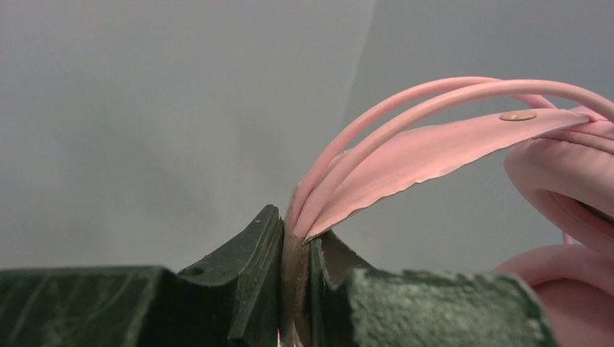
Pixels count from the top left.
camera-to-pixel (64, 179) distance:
0.31 meters.
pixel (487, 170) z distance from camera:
0.52 meters.
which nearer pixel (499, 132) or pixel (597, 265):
Pixel (499, 132).
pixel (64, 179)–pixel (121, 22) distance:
0.17 meters.
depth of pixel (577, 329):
0.16 meters.
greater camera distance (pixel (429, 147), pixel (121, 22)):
Pixel (121, 22).
